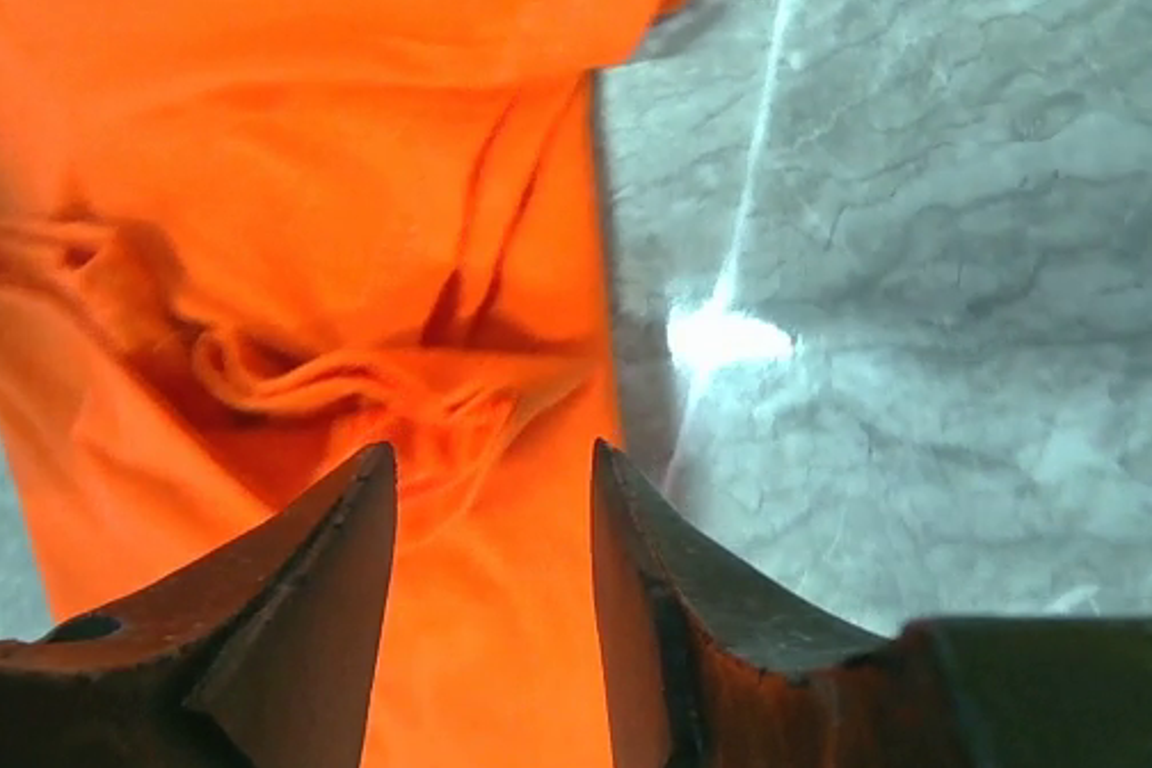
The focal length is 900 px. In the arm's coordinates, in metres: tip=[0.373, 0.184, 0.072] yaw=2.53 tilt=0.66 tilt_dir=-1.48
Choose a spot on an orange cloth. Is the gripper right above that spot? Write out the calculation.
Orange cloth: at (241, 74)
Going straight down, the gripper lands at: (602, 364)
Error right in the picture ≈ -0.080 m
Error up in the picture ≈ 0.057 m
Picture right, in the arm's axes = (cos(yaw), sin(yaw)) = (cos(2.53), sin(2.53)) = (-0.819, 0.574)
Picture up, in the arm's axes = (-sin(yaw), cos(yaw)) = (-0.574, -0.819)
Move = error right × picture right + error up × picture up = -0.080 × (-0.819, 0.574) + 0.057 × (-0.574, -0.819) = (0.033, -0.093) m
New position = tip + move = (0.373, 0.184) + (0.033, -0.093) = (0.406, 0.091) m
Length of the move = √(0.033² + (-0.093)²) = 0.099 m
Lined up (within 0.02 m)? 0.099 ≥ 0.02, so no
